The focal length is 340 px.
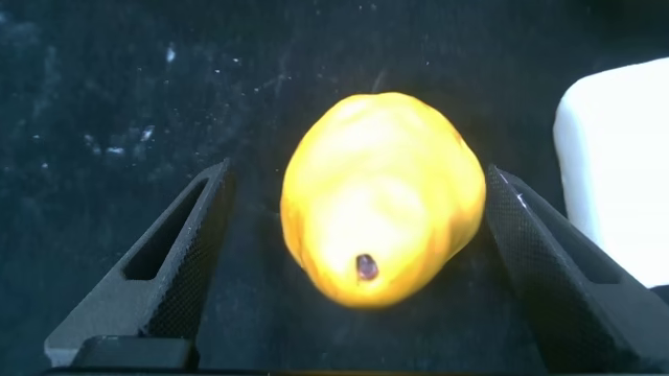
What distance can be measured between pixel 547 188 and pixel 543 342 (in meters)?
0.079

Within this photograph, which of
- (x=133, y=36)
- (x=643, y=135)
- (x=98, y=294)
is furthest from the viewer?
(x=133, y=36)

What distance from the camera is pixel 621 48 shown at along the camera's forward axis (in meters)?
0.142

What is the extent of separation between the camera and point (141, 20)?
149 millimetres

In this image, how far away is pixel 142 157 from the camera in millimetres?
151

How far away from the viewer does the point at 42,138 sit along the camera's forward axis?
0.153 metres

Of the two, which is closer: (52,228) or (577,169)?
(577,169)

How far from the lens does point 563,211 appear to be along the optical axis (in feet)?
0.474

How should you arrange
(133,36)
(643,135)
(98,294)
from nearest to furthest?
(98,294)
(643,135)
(133,36)

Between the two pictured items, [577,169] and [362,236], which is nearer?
[362,236]

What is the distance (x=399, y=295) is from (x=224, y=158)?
102 mm

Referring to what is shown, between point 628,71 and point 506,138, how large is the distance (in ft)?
0.151

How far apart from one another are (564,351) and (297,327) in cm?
10.3

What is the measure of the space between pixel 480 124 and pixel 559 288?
0.270 ft

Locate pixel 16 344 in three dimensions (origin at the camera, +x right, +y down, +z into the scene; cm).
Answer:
(-14.6, 7.1, 15.6)

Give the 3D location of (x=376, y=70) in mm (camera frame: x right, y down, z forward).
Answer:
(19, -52, 146)

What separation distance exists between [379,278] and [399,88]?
0.096 meters

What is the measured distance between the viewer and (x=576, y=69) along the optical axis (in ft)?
0.469

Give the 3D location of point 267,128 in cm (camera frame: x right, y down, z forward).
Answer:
(-2.9, -2.7, 14.9)

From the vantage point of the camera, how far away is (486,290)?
0.484ft

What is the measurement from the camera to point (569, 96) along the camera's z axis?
0.134m

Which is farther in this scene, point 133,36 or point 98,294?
point 133,36

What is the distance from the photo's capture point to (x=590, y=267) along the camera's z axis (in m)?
0.083
